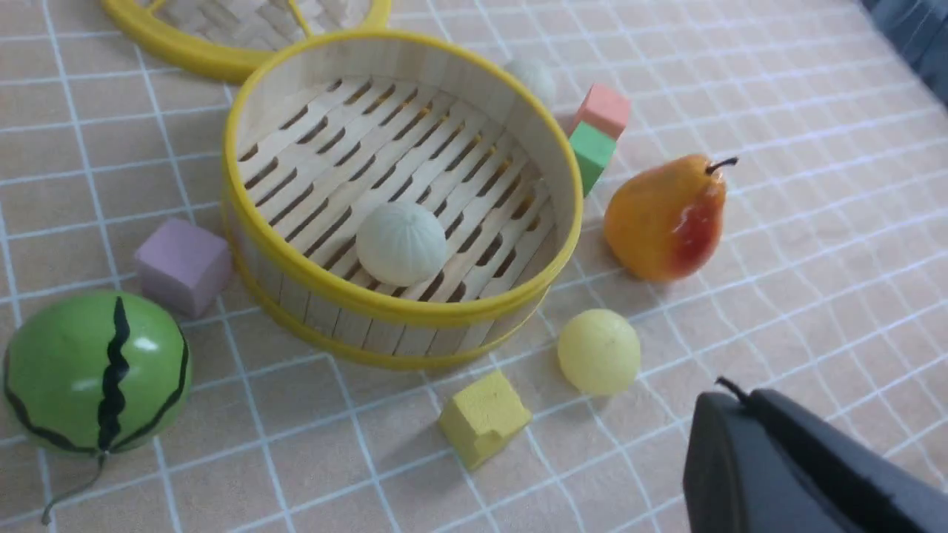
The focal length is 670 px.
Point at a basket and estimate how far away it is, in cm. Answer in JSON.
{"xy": [380, 119], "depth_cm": 48.4}
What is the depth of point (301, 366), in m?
0.384
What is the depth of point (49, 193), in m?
0.395
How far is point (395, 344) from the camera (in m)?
0.375
